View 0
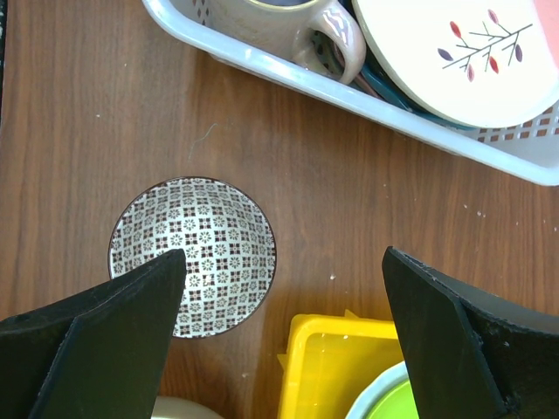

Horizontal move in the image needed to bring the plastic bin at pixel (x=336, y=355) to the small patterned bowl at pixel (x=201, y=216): left.
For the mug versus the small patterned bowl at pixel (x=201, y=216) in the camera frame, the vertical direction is up.
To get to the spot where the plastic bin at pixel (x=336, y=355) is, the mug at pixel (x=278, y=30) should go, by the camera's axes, 53 mm right, 252 mm down and 113 mm forward.
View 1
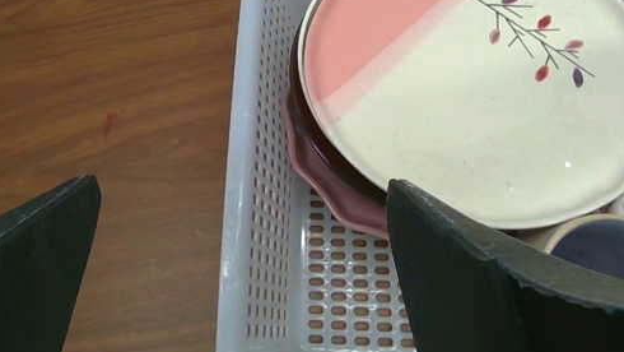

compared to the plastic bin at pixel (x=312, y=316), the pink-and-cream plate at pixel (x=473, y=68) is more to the right in this shot.
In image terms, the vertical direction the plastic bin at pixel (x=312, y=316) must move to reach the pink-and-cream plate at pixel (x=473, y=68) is up.
